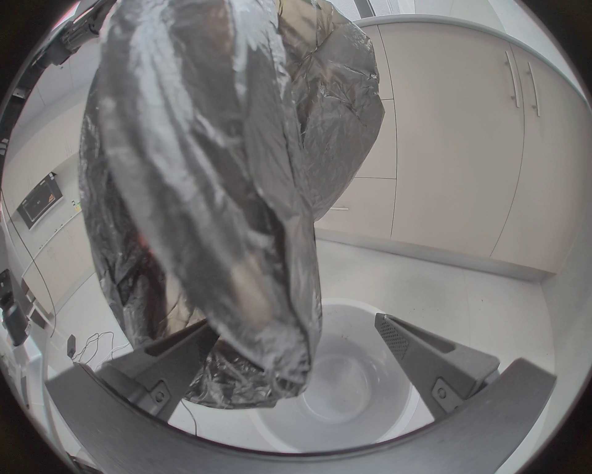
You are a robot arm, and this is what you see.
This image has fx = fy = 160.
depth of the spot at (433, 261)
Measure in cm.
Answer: The depth is 51.7 cm.
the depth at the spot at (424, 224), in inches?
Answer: Depth: 16.7 in.
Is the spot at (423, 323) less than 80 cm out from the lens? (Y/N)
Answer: Y
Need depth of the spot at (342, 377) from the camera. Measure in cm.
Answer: 29.4 cm, roughly.
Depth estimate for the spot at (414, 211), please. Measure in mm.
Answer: The spot at (414, 211) sits about 423 mm away.
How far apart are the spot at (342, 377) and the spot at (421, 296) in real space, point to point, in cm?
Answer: It's about 35.8 cm.
